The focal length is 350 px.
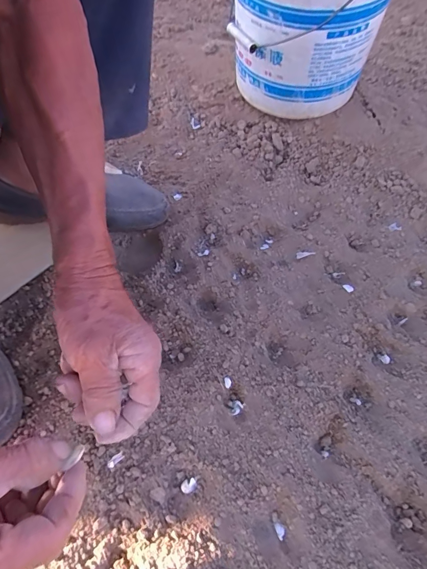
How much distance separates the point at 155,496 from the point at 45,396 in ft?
0.491

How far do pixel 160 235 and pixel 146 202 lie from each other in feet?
0.166

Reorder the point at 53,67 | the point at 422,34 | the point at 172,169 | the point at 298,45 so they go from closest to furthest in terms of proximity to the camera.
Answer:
the point at 53,67 → the point at 298,45 → the point at 172,169 → the point at 422,34

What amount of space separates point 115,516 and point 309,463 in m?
0.192

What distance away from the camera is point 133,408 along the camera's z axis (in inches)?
10.70

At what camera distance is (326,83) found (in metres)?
0.563

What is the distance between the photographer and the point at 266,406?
0.386 m

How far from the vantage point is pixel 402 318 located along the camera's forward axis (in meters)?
0.481

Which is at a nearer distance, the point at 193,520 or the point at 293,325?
the point at 193,520

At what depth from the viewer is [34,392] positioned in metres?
0.371

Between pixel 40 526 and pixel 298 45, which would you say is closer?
pixel 40 526

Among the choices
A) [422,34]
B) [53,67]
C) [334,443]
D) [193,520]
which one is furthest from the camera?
[422,34]

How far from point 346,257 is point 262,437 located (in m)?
0.291

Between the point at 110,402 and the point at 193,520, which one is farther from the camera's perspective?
the point at 193,520

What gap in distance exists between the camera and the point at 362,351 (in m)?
0.441

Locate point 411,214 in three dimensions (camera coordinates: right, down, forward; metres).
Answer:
(0.317, -0.112, 0.569)

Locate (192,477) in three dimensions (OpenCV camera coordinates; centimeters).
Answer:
(-2.0, 18.6, 34.1)

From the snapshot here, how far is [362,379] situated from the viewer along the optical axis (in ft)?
1.375

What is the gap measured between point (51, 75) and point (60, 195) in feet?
0.274

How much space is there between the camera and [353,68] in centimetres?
55.9

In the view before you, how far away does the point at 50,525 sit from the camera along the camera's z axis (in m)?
0.208

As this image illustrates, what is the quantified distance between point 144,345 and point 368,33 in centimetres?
55.0

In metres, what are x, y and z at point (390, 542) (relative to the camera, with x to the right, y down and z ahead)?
(0.162, 0.236, 0.325)
